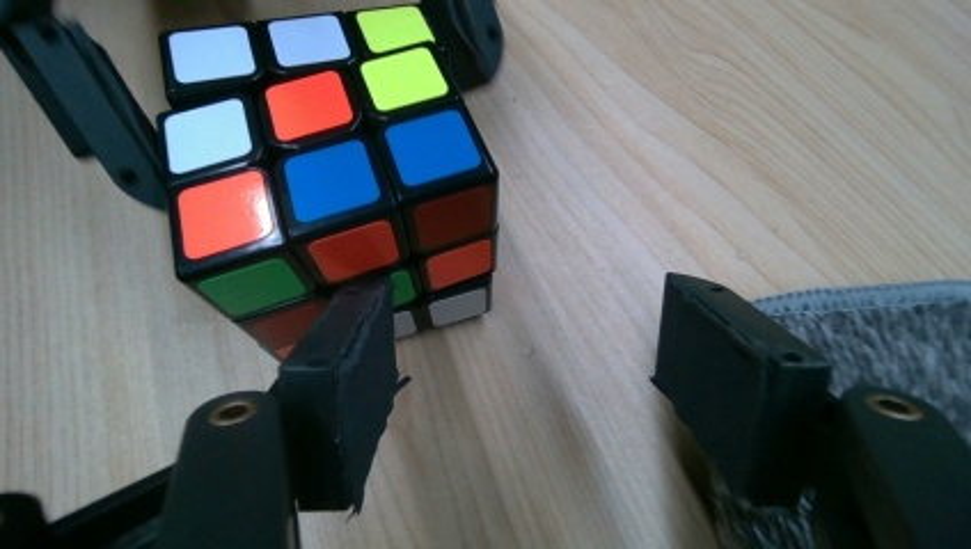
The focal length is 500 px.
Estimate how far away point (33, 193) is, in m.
0.148
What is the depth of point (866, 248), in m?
0.158
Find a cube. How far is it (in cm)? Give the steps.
Position in the image: (326, 172)
Opposite edges: (171, 201), (492, 161)
Apparent size = sqrt((492 - 171)^2 + (201 - 161)^2) = 323 px
Real size: about 4.9 cm
Depth = focal length * real size / apparent size = 500 * 4.9 / 323 = 7.6 cm
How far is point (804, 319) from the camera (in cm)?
11.0
